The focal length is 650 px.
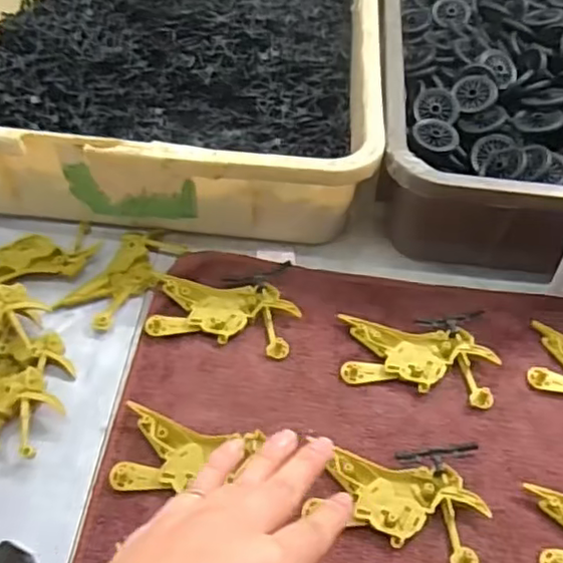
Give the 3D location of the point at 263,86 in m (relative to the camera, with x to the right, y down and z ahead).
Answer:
(-0.016, -0.177, 0.577)

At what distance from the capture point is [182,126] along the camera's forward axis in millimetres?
551

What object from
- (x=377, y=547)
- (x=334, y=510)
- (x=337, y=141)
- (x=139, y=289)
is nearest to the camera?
(x=334, y=510)

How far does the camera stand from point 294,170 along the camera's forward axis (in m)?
0.429

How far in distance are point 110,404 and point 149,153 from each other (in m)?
0.164

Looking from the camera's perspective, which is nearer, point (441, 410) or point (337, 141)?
point (441, 410)

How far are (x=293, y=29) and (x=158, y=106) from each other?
0.154m

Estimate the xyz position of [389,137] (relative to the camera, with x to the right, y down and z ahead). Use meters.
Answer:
(0.076, -0.100, 0.444)

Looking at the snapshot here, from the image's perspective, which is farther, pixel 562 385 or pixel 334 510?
pixel 562 385

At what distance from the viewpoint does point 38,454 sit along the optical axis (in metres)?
0.394

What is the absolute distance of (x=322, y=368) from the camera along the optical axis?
434 millimetres

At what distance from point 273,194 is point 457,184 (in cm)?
12.9

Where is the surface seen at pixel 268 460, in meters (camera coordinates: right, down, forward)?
(-0.006, 0.089, 0.329)

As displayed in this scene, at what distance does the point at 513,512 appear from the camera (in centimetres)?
38.4

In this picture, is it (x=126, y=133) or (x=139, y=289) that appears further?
(x=126, y=133)

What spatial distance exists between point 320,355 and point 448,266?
5.45 inches

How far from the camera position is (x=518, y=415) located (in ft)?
1.377

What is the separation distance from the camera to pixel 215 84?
0.574 meters

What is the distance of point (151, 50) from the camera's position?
57.0cm

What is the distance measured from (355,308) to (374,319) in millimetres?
16

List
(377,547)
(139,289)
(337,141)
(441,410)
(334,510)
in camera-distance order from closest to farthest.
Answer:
(334,510), (377,547), (441,410), (139,289), (337,141)

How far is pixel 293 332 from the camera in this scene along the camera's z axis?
1.471ft

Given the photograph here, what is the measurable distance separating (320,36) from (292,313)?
29.6 cm
